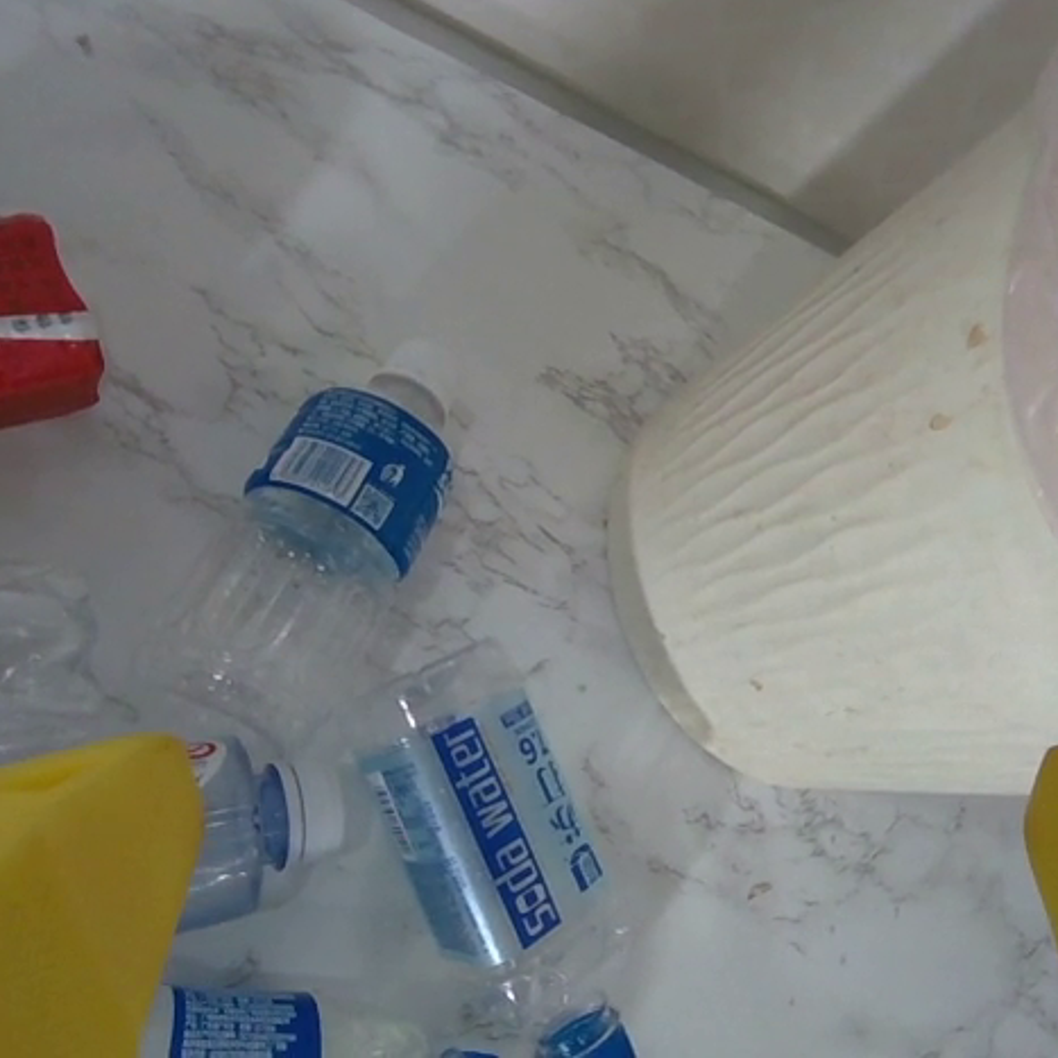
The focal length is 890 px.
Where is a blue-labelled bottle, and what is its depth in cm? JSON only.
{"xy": [458, 764], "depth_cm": 29.1}
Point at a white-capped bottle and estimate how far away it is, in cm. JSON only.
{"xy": [191, 1022], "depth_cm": 23.8}
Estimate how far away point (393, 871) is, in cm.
32.4
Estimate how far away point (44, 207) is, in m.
0.328
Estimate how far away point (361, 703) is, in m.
0.311
